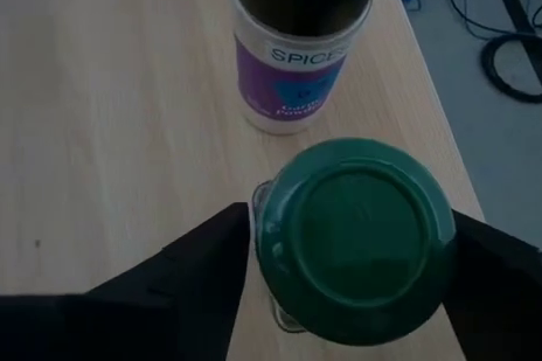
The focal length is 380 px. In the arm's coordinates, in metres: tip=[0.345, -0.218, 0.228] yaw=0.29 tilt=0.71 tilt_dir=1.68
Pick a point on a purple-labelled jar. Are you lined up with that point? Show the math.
Purple-labelled jar: at (303, 51)
Where the gripper would land, going straight down: (336, 218)
Gap right in the picture ≈ -0.010 m
Gap up in the picture ≈ 0.055 m
Picture right, in the arm's axes = (cos(yaw), sin(yaw)) = (cos(0.29), sin(0.29)) = (0.958, 0.286)
Picture up, in the arm's axes = (-sin(yaw), cos(yaw)) = (-0.286, 0.958)
Move = gap right · picture right + gap up · picture up = -0.010 · (0.958, 0.286) + 0.055 · (-0.286, 0.958) = (-0.025, 0.050) m
Goal = tip + move = (0.345, -0.218) + (-0.025, 0.050) = (0.320, -0.168) m
Length of the move = √((-0.025)² + 0.050²) = 0.056 m
Lined up (within 0.02 m)? 0.056 ≥ 0.02, so no
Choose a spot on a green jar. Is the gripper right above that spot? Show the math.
Green jar: at (355, 237)
Where the gripper would land, going straight down: (336, 218)
Gap right in the picture ≈ -0.004 m
Gap up in the picture ≈ -0.008 m
Picture right, in the arm's axes = (cos(yaw), sin(yaw)) = (cos(0.29), sin(0.29)) = (0.958, 0.286)
Picture up, in the arm's axes = (-sin(yaw), cos(yaw)) = (-0.286, 0.958)
Move = gap right · picture right + gap up · picture up = -0.004 · (0.958, 0.286) + (-0.008) · (-0.286, 0.958) = (-0.002, -0.009) m
Goal = tip + move = (0.345, -0.218) + (-0.002, -0.009) = (0.343, -0.227) m
Length of the move = √((-0.002)² + (-0.009)²) = 0.009 m
Lined up (within 0.02 m)? 0.009 < 0.02, so yes
